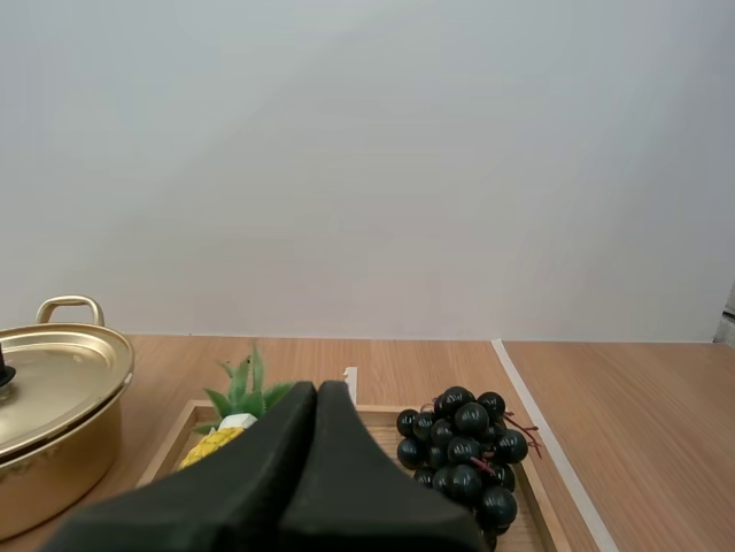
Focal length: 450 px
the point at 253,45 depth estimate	0.396 m
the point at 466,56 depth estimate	0.402 m
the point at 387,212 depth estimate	0.456 m
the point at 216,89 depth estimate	0.410 m
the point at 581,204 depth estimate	0.455 m
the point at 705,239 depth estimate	0.471 m
